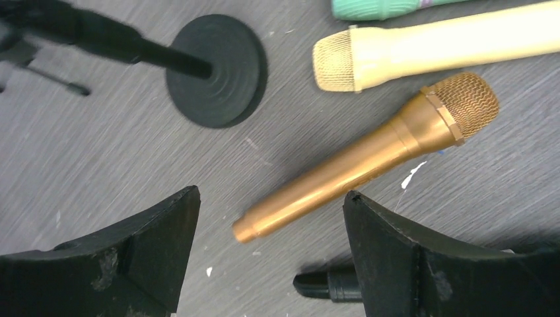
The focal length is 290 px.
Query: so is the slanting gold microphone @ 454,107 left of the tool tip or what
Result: No
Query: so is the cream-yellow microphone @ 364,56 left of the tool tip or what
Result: No
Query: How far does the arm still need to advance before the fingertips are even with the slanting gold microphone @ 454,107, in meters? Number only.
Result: 0.064
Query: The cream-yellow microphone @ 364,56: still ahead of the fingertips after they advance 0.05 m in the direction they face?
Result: Yes
